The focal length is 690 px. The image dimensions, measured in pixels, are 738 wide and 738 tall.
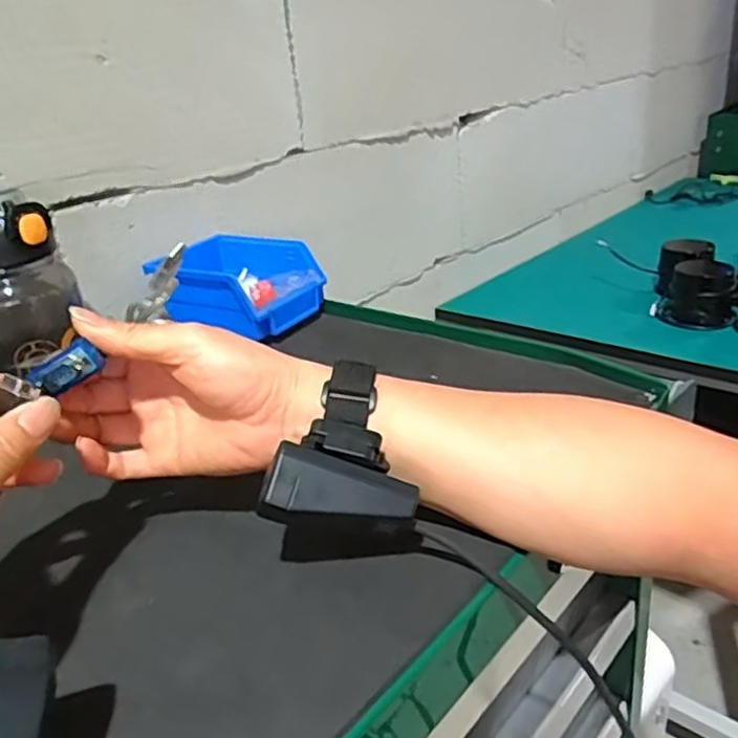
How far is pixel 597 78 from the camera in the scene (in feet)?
4.200

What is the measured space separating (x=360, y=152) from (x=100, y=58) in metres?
0.344

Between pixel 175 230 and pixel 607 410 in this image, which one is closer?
pixel 607 410

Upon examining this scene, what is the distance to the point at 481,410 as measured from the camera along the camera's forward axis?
0.354 m

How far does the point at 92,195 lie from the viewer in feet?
2.094

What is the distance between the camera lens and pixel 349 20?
874 millimetres

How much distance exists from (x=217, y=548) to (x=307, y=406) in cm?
9.7

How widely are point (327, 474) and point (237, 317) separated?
339mm

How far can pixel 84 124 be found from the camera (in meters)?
0.628

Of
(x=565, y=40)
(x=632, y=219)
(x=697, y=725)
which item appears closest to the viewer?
(x=697, y=725)

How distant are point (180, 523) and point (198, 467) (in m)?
0.055

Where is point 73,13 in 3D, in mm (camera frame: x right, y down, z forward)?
(-256, -309, 599)

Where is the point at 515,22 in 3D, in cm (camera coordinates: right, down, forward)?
(23.1, -54.8, 109.3)

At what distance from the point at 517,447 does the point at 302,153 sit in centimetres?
57.4

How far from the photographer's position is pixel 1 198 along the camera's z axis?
0.505 metres

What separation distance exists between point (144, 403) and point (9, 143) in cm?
34.2

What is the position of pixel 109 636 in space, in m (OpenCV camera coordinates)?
(-0.122, 0.126, 0.325)

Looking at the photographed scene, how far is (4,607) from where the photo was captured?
1.133 ft

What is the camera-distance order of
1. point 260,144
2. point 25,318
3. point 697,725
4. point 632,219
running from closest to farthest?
point 25,318, point 260,144, point 697,725, point 632,219

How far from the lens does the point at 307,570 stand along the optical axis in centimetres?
35.1

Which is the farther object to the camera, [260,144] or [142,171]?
[260,144]

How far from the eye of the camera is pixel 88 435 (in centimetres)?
36.6

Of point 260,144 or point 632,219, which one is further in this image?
point 632,219
